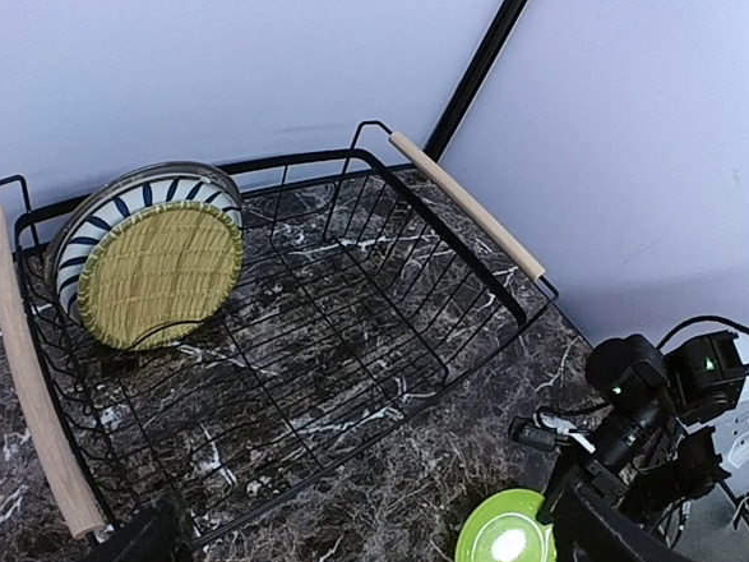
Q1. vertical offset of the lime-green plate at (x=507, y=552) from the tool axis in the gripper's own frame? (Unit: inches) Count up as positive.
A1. -13.7

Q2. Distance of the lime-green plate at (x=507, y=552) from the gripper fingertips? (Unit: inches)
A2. 16.8

